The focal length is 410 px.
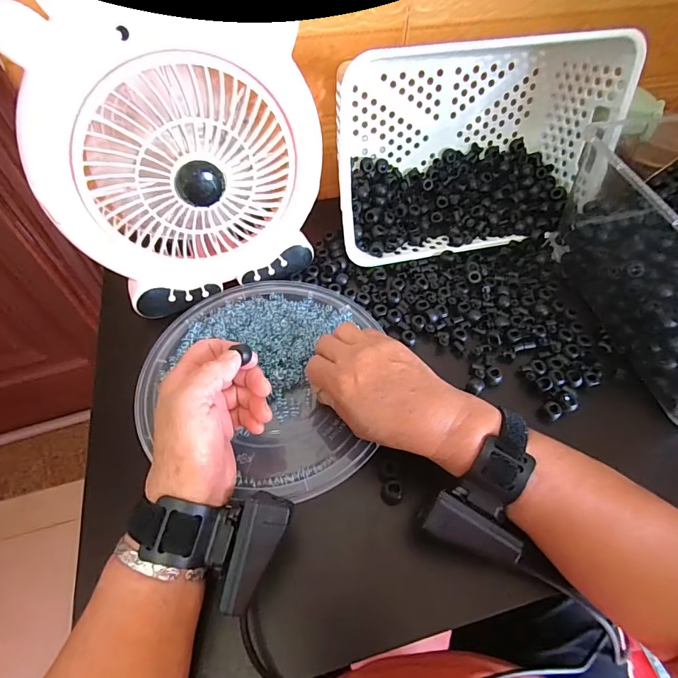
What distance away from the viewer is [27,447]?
1124 millimetres

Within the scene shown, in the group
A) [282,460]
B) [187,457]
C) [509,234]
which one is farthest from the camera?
[509,234]

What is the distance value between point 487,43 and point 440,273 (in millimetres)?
265

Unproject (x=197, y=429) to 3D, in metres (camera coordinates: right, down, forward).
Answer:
(-0.087, 0.056, 0.250)

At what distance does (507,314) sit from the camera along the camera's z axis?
440 millimetres

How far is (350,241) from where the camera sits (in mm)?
451

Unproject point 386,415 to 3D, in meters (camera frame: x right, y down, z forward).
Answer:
(0.035, 0.056, 0.300)

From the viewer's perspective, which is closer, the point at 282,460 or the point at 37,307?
the point at 282,460

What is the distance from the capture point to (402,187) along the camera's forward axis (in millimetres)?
522

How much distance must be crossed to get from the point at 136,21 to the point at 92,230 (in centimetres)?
16.5

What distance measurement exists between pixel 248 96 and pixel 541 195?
0.373 m

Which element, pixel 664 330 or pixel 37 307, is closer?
pixel 664 330

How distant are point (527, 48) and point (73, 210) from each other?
52.0cm

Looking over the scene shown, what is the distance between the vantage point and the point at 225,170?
357 millimetres

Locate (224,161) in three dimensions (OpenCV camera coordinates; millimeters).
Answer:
(-100, -155, 354)

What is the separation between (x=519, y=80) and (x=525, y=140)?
0.077m

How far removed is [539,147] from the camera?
544 millimetres

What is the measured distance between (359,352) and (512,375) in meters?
0.184

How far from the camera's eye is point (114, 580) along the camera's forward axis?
0.763 feet

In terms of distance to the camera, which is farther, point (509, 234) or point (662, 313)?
point (509, 234)

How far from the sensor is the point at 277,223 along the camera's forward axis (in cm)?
42.9

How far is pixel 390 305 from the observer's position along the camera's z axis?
447 mm

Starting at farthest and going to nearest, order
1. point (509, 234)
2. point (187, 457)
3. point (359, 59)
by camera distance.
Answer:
point (509, 234) → point (359, 59) → point (187, 457)
